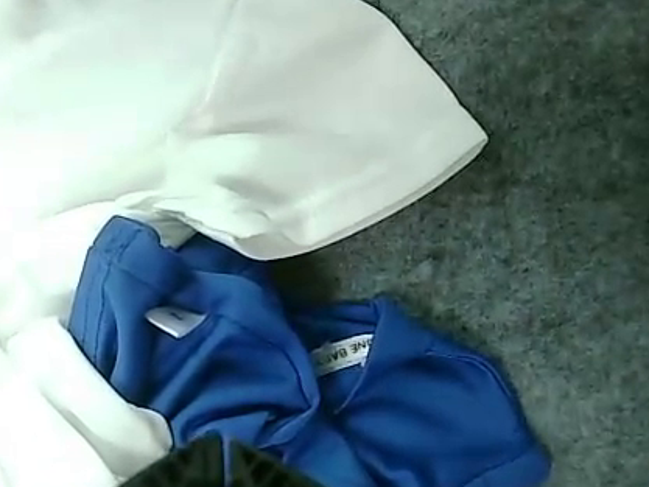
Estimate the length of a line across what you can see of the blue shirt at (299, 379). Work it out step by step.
Physical span: about 17.0 cm
Endpoints: (76, 296), (549, 472)
Span in the image = sqrt((549 - 76)^2 + (472 - 296)^2) = 505 px
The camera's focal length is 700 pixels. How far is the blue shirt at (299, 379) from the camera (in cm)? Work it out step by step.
Depth = focal length * physical span / span in the image = 700 * 17.0 / 505 = 23.6 cm
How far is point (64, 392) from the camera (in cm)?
22.3
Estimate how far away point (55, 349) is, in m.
0.224
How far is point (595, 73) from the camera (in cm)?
23.5
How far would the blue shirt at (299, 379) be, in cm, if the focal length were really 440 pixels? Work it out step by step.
Depth = focal length * physical span / span in the image = 440 * 17.0 / 505 = 14.8 cm
